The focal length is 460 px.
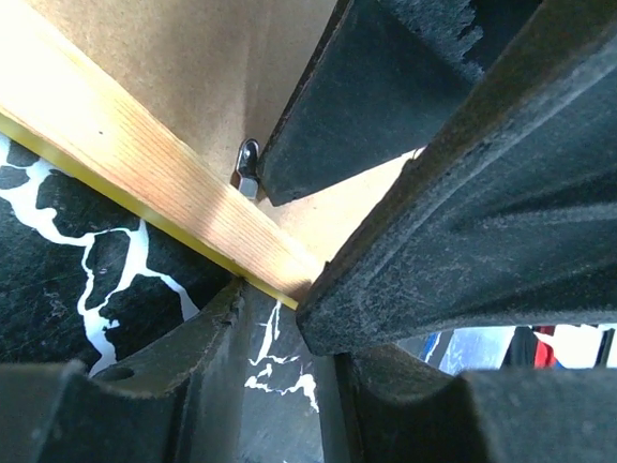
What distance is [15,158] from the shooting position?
0.083m

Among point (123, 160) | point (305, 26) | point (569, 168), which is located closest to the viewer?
point (569, 168)

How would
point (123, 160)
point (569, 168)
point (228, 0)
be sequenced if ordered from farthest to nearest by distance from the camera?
point (228, 0) → point (123, 160) → point (569, 168)

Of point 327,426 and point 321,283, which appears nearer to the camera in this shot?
point 321,283

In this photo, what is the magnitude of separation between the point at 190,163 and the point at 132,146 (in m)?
0.014

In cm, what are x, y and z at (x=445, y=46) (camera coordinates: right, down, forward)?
(3.2, -4.3, 10.9)

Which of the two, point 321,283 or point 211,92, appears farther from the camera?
point 211,92

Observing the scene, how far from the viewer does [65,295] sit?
0.324ft

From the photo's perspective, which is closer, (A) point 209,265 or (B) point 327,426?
(B) point 327,426

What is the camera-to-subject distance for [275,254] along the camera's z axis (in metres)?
0.128

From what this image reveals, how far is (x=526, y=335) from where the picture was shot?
3.530ft

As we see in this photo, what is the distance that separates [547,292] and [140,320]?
0.308 feet

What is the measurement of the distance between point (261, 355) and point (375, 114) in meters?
0.098

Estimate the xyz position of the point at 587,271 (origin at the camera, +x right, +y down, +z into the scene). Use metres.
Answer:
(0.046, 0.007, 0.079)

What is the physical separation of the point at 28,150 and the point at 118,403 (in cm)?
6.5

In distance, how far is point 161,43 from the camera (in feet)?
0.300

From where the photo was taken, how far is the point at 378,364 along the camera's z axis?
0.080 m

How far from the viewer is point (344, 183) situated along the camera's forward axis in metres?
0.174

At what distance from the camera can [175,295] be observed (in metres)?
0.126

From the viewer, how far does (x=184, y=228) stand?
0.098 metres

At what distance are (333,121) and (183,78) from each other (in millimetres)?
39

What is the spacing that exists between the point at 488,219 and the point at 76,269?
0.084 metres

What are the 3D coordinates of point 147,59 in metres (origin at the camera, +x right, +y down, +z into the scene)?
(-0.032, -0.034, 0.090)
